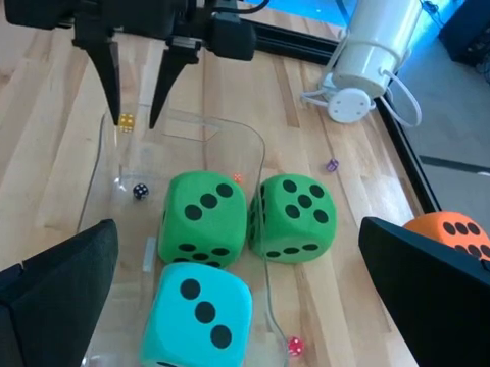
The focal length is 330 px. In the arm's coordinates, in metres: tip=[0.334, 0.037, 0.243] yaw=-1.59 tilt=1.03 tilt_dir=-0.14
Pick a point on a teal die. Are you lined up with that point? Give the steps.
Teal die: pixel (201, 312)
Where the gripper would land if it went straight down: (184, 349)
Error right in the picture: about 0.011 m
Error up in the picture: about 0.027 m
Picture right, in the arm's axes = (cos(yaw), sin(yaw)) = (cos(-1.59), sin(-1.59)) = (-0.019, -1.000)
Picture up, in the arm's axes = (-sin(yaw), cos(yaw)) = (1.000, -0.019)
Move = error right * picture right + error up * picture up = 0.011 * (-0.019, -1.000) + 0.027 * (1.000, -0.019) = (0.027, -0.012) m
Goal = tip + move = (0.334, 0.037) + (0.027, -0.012) = (0.361, 0.025) m
Distance to move = sqrt(0.027^2 + (-0.012)^2) = 0.030 m
Lined up (within 0.02 m)? 0.030 >= 0.02, so no
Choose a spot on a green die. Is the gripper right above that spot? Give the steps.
Green die: pixel (205, 210)
Where the gripper would land if it went straight down: (184, 349)
Error right in the picture: about 0.013 m
Error up in the picture: about 0.120 m
Picture right, in the arm's axes = (cos(yaw), sin(yaw)) = (cos(-1.59), sin(-1.59)) = (-0.019, -1.000)
Picture up, in the arm's axes = (-sin(yaw), cos(yaw)) = (1.000, -0.019)
Move = error right * picture right + error up * picture up = 0.013 * (-0.019, -1.000) + 0.120 * (1.000, -0.019) = (0.120, -0.015) m
Goal = tip + move = (0.334, 0.037) + (0.120, -0.015) = (0.454, 0.022) m
Distance to move = sqrt(0.120^2 + (-0.015)^2) = 0.121 m
Lined up (within 0.02 m)? 0.121 >= 0.02, so no
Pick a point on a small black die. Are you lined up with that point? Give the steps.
Small black die: pixel (140, 190)
Where the gripper would land if it went straight down: (184, 349)
Error right in the picture: about -0.055 m
Error up in the picture: about 0.179 m
Picture right, in the arm's axes = (cos(yaw), sin(yaw)) = (cos(-1.59), sin(-1.59)) = (-0.019, -1.000)
Picture up, in the arm's axes = (-sin(yaw), cos(yaw)) = (1.000, -0.019)
Move = error right * picture right + error up * picture up = -0.055 * (-0.019, -1.000) + 0.179 * (1.000, -0.019) = (0.180, 0.052) m
Goal = tip + move = (0.334, 0.037) + (0.180, 0.052) = (0.514, 0.089) m
Distance to move = sqrt(0.180^2 + 0.052^2) = 0.187 m
Lined up (within 0.02 m)? 0.187 >= 0.02, so no
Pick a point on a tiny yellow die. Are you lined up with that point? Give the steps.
Tiny yellow die: pixel (127, 120)
Where the gripper would land if it went straight down: (184, 349)
Error right in the picture: about -0.068 m
Error up in the picture: about 0.174 m
Picture right, in the arm's axes = (cos(yaw), sin(yaw)) = (cos(-1.59), sin(-1.59)) = (-0.019, -1.000)
Picture up, in the arm's axes = (-sin(yaw), cos(yaw)) = (1.000, -0.019)
Move = error right * picture right + error up * picture up = -0.068 * (-0.019, -1.000) + 0.174 * (1.000, -0.019) = (0.175, 0.065) m
Goal = tip + move = (0.334, 0.037) + (0.175, 0.065) = (0.509, 0.102) m
Distance to move = sqrt(0.175^2 + 0.065^2) = 0.187 m
Lined up (within 0.02 m)? 0.187 >= 0.02, so no
